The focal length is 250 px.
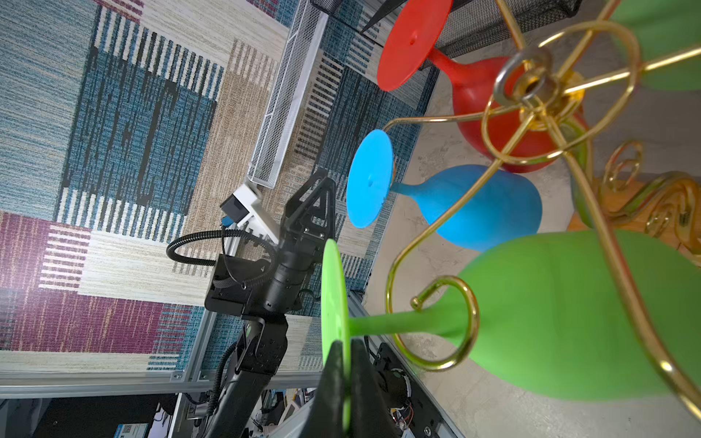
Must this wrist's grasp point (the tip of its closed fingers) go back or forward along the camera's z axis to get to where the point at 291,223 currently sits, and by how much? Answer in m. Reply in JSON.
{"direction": "forward", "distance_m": 0.219}

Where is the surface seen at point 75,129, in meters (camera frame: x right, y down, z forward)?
(-0.520, -0.156, 0.472)

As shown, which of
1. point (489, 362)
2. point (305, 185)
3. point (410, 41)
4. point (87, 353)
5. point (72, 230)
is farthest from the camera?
point (87, 353)

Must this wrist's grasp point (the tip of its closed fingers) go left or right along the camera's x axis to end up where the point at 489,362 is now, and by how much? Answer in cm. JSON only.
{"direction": "right", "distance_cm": 7.0}

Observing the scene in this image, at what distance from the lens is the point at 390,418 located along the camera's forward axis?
0.062 metres

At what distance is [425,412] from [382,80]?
1.776ft

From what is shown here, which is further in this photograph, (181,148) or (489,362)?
(181,148)

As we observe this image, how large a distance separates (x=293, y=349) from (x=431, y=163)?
2.172 feet

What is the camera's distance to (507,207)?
0.218 m

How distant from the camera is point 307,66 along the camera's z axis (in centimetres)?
52.6

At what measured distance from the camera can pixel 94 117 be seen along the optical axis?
0.479 m

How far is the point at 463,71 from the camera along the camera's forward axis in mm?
204

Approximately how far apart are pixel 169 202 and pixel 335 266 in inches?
23.94

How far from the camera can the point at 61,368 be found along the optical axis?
1.802 feet

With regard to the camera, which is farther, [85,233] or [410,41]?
[85,233]

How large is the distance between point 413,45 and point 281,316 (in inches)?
14.27

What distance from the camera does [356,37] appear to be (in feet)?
2.102

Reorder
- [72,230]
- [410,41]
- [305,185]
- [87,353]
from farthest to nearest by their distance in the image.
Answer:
[87,353], [72,230], [305,185], [410,41]

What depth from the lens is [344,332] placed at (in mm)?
87

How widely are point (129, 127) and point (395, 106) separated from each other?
25.31 inches

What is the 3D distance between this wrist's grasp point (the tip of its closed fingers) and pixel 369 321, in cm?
1.8

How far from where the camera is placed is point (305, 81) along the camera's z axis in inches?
20.55

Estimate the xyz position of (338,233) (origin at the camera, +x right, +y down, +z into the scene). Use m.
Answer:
(-0.026, 0.049, 0.752)

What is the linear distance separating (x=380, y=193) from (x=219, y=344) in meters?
0.706

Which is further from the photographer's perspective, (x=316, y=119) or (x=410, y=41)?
(x=316, y=119)

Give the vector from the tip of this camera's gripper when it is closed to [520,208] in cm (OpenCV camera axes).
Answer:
(15.8, -5.7, 12.8)

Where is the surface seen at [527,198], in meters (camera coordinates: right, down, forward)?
(0.167, -0.015, 0.228)
